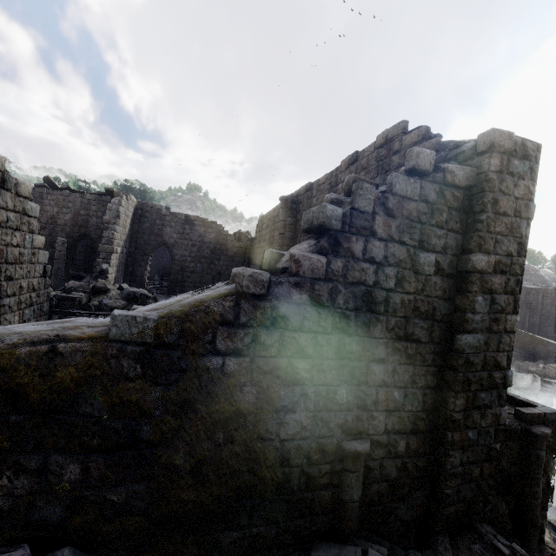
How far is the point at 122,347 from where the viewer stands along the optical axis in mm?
3506

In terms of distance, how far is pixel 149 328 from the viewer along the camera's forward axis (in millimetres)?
3605

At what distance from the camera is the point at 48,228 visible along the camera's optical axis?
63.6 feet

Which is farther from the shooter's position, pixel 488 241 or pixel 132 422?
pixel 488 241

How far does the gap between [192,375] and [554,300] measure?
47370 mm

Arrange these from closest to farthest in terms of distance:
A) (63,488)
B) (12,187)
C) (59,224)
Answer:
(63,488) → (12,187) → (59,224)

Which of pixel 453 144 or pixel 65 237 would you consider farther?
pixel 65 237

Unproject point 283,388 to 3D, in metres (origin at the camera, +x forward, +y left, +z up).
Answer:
(4.22, -0.09, -1.68)

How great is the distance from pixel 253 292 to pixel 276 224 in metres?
13.4

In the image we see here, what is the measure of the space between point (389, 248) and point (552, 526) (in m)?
11.0

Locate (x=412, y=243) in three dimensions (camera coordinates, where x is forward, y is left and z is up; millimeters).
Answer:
(4844, -2339, 598)

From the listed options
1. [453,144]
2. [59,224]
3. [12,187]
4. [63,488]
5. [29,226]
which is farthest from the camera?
[59,224]

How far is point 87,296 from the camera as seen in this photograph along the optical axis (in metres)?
12.3

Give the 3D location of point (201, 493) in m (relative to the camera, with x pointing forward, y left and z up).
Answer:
(3.78, 1.04, -2.93)

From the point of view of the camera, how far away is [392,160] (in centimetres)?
766

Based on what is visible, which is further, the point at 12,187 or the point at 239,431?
the point at 12,187

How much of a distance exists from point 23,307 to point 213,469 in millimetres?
7365

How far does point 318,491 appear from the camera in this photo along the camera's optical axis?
446 centimetres

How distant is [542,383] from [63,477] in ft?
107

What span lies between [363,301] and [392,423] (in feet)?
7.48

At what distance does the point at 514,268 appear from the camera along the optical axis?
521 cm

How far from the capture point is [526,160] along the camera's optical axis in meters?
5.16

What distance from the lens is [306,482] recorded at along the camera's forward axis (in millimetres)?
4391
